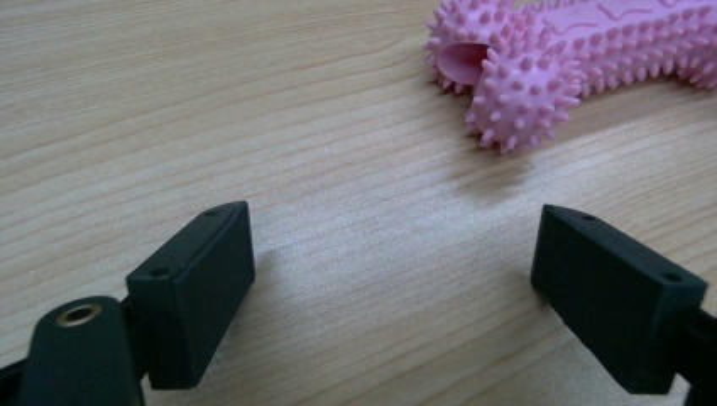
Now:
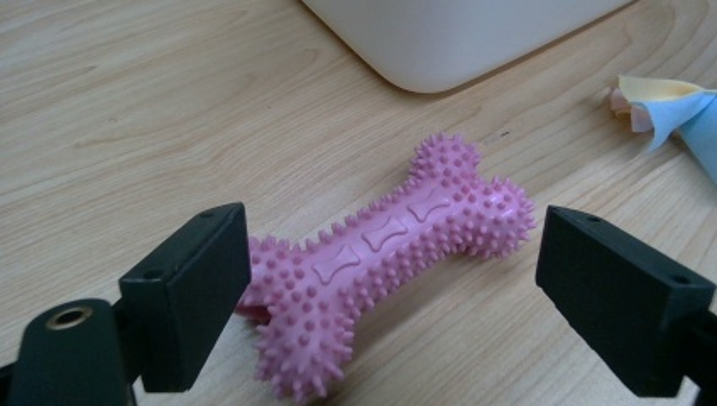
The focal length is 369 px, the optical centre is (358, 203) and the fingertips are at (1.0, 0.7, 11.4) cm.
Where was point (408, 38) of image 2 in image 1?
out of view
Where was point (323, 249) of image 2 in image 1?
[553, 10]
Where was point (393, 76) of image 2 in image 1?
out of view
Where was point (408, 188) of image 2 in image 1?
out of view
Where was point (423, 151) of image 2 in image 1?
out of view
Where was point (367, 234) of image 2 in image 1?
[606, 5]
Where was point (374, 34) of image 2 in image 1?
out of view
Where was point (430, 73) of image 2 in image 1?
out of view
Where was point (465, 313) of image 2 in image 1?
[676, 137]
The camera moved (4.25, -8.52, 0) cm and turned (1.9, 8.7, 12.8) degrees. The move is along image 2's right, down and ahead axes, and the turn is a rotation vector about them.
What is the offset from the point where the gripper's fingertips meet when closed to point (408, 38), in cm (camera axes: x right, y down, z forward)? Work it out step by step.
Match in image 1: out of view, so can't triangulate
Estimated depth ≈ 17.3 cm
Right of the camera = (x - centre x) * depth / focal length = (408 - 358) * 17.3 / 369 = 2.3 cm
Down from the camera = (y - centre y) * depth / focal length = (38 - 203) * 17.3 / 369 = -7.7 cm
From the fingertips = (right, down, depth) - fingertips = (2.3, -7.7, 17.3) - (1.0, 0.7, 11.4) = (1.3, -8.4, 5.9) cm
Would the fingertips close on that exact spot? no
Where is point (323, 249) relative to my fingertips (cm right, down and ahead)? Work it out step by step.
Match in image 1: (553, 10)
Lens distortion: small
With the camera's turn undone = (553, 10) rotated by (-1.9, -8.7, -12.8) degrees = (442, 6)
Parallax in y = 6 - 249 = -243 px
Pixels from centre = 6 - 203 = -197 px
Depth = (focal length * move down - pixels from centre * move ahead) / parallax = (369 * (-8.52) - (-197) * 0) / (-243) = (-3143.88 - 0) / (-243) = -3143.88 / (-243) = 12.9 cm
Right of the camera = (x - centre x) * depth / focal length = (323 - 358) * 12.9 / 369 = -1.2 cm
Down from the camera = (y - centre y) * depth / focal length = (249 - 203) * 12.9 / 369 = 1.6 cm
From the fingertips = (right, down, depth) - fingertips = (-1.2, 1.6, 12.9) - (1.0, 0.7, 11.4) = (-2.2, 0.9, 1.5) cm
Would the fingertips close on that exact spot? maybe
